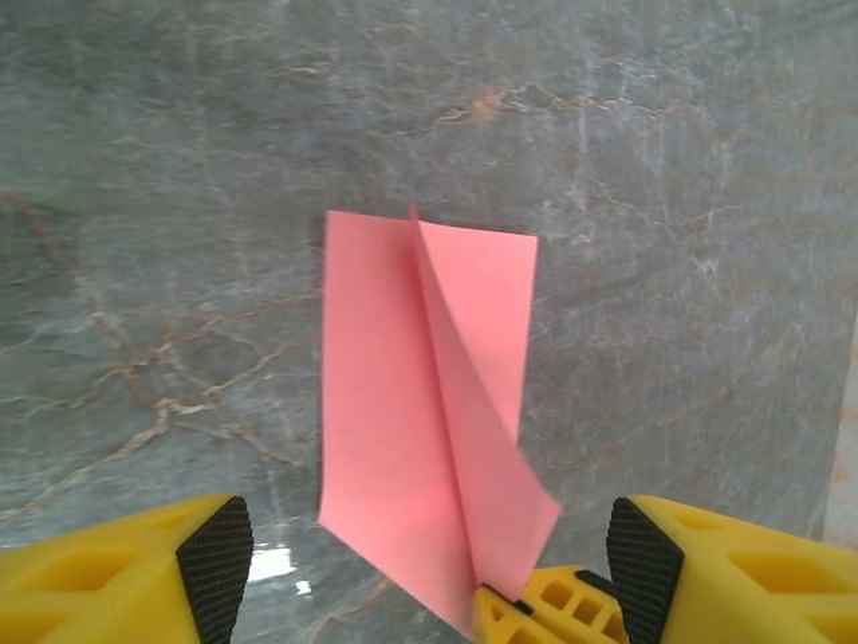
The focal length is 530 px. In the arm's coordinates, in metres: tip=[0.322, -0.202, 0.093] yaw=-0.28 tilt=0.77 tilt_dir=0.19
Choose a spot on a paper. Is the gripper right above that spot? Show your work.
Paper: pixel (433, 493)
Spot straight below the gripper: (251, 415)
Gap right in the picture: about 0.069 m
Gap up in the picture: about -0.046 m
Picture right, in the arm's axes = (cos(yaw), sin(yaw)) = (cos(-0.28), sin(-0.28)) = (0.961, -0.276)
Picture up, in the arm's axes = (-sin(yaw), cos(yaw)) = (0.276, 0.961)
Move = gap right * picture right + gap up * picture up = 0.069 * (0.961, -0.276) + (-0.046) * (0.276, 0.961) = (0.054, -0.063) m
New position = tip + move = (0.322, -0.202) + (0.054, -0.063) = (0.376, -0.265) m
Distance to move = sqrt(0.054^2 + (-0.063)^2) = 0.083 m
Lined up (within 0.02 m)? 0.083 >= 0.02, so no
